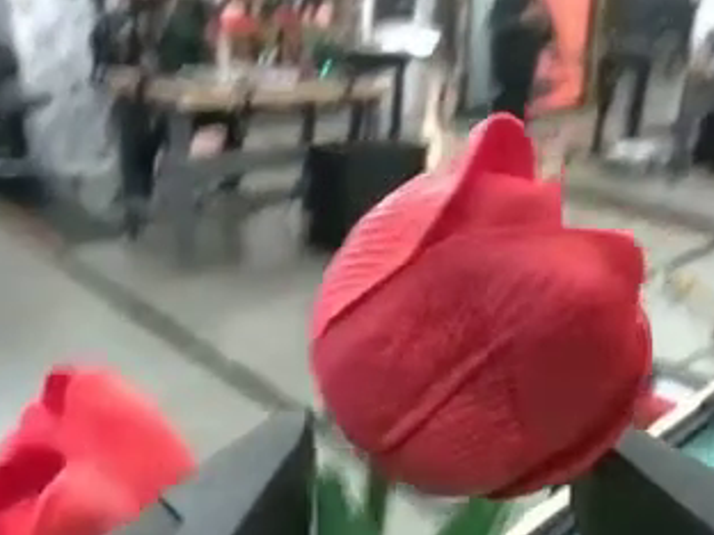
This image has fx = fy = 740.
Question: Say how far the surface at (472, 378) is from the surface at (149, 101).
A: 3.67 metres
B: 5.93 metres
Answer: A

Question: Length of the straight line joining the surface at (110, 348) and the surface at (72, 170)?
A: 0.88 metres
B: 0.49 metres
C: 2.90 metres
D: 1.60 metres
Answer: C

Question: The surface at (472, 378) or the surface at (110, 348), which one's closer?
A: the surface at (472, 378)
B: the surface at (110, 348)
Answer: A

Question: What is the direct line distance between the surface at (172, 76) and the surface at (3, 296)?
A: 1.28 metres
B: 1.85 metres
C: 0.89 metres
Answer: A

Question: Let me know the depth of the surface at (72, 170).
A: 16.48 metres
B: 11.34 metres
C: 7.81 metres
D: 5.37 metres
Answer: D

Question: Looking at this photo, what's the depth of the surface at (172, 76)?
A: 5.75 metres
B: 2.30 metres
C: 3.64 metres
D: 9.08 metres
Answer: C

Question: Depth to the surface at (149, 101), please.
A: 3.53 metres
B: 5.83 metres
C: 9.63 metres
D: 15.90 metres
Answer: A

